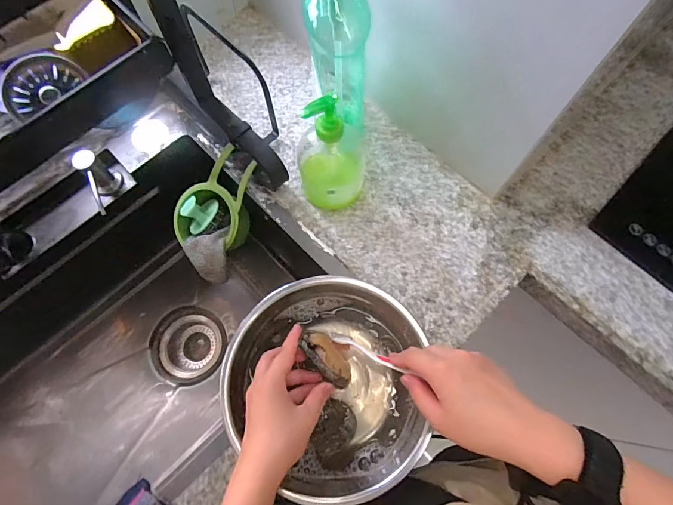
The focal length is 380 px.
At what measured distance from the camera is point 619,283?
484 mm

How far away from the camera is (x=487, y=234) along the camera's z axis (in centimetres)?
50.9

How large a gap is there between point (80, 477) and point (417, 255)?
2.403ft

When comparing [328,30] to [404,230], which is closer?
[328,30]

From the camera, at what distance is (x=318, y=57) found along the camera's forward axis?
0.422 m

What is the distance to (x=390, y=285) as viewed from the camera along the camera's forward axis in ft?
1.601

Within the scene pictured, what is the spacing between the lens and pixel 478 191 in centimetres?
53.3

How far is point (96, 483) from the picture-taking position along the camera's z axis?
0.713 metres

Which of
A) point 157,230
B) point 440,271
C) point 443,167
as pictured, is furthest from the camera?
point 157,230

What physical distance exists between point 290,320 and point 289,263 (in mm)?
262

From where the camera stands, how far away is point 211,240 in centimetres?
56.1

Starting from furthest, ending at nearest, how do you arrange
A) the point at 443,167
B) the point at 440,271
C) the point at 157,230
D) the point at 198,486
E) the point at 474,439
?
the point at 157,230
the point at 443,167
the point at 440,271
the point at 198,486
the point at 474,439

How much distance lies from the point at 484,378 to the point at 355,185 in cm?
28.4

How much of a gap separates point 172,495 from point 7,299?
0.377 meters

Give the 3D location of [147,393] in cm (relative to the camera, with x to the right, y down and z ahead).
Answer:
(-40.3, 30.0, 81.7)

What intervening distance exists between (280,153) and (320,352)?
30.0cm

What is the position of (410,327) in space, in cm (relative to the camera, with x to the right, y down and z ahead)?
(7.7, 7.8, 40.3)

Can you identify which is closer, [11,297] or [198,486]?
[198,486]

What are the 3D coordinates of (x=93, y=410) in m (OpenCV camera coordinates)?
(-0.476, 0.309, 0.750)

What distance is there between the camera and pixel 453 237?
0.507 meters

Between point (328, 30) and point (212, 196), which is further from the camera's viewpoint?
point (212, 196)

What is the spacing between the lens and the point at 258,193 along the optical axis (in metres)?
0.538

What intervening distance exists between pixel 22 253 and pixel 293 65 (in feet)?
1.578
